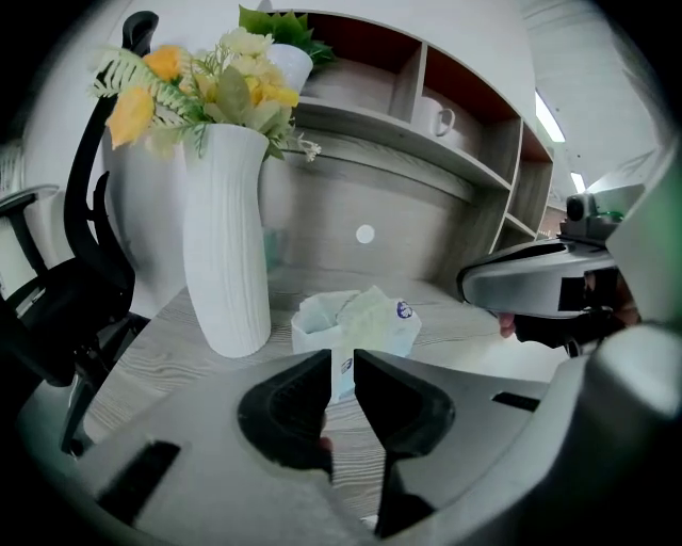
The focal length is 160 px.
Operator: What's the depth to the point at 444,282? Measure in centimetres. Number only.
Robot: 47.3
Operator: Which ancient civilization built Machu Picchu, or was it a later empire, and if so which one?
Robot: Machu Picchu was built by the Inca Empire in the 15th century.
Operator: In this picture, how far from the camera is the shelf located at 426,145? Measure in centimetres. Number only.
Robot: 23.3
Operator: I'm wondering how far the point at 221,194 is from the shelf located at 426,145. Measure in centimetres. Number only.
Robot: 33.2
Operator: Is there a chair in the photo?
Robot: Yes, a black one.
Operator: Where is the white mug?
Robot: The white mug is on a shelf above the desk.
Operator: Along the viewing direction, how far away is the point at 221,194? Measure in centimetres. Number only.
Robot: 10.1
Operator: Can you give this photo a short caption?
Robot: Robot gripper at a wooden desk
